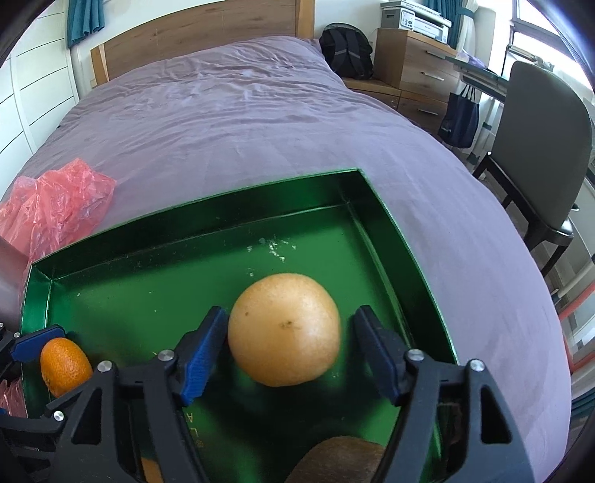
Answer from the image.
Q: Work out how far pixel (325, 272) is from the camera's viewpoint.
[A] 5.4 in
[B] 3.7 in
[C] 1.8 in
[D] 2.6 in
A: A
Q: How far is pixel (295, 237) from me, looking through this camera?
[A] 1.6 in
[B] 6.0 in
[C] 3.1 in
[D] 11.5 in
A: B
Q: From the camera, how far is pixel (209, 99)?
[A] 15.5 in
[B] 9.0 in
A: A
Q: Work out how far pixel (295, 237) is from pixel (394, 103).
[A] 244.2 in
[B] 115.3 in
[C] 54.5 in
A: C
Q: Determine whether pixel (394, 103) is positioned at a distance of less than 18 in from the camera.
[A] Yes
[B] No
A: B
Q: I'd like the distance from the camera to pixel (328, 357).
[A] 7.6 in
[B] 5.0 in
[C] 11.5 in
[D] 3.3 in
A: D
Q: Along the viewing direction, how far away is pixel (463, 205)?
[A] 15.2 in
[B] 7.3 in
A: B
